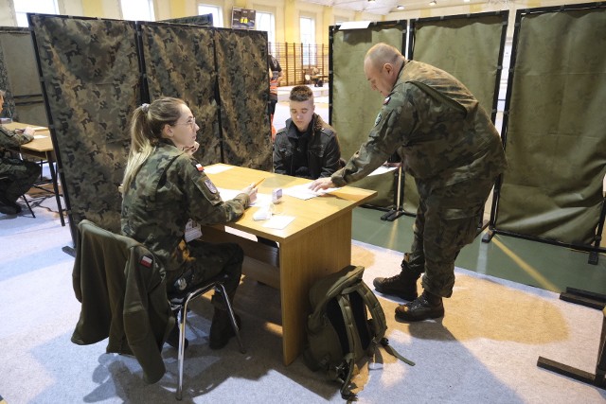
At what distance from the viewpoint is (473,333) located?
2.22 meters

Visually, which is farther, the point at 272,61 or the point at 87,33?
the point at 272,61

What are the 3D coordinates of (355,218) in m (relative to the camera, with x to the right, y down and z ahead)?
(0.51, 0.16, 4.01)

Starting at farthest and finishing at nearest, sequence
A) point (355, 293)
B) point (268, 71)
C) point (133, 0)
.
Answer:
1. point (133, 0)
2. point (268, 71)
3. point (355, 293)

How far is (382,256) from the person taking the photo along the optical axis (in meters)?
3.15

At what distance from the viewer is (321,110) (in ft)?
37.3

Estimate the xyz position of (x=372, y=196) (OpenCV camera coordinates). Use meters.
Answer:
(0.38, -0.03, 2.24)

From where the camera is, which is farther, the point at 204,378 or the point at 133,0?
the point at 133,0

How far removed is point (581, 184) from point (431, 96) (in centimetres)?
189

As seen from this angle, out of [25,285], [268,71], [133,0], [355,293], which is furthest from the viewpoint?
[133,0]

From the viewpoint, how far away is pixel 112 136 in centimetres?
311

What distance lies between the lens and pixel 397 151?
231 centimetres

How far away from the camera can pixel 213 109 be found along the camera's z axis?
386cm

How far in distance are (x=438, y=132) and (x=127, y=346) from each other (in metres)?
1.69

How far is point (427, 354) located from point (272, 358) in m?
0.78

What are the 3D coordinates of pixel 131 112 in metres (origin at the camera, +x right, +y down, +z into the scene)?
(-1.34, -0.70, 3.19)

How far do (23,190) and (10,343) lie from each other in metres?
2.43

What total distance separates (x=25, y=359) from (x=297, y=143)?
80.5 inches

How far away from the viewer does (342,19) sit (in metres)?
17.9

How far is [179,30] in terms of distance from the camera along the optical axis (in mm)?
3406

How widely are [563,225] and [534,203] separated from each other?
0.26 m

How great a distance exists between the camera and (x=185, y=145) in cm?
193

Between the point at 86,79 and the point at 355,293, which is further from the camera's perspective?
the point at 86,79
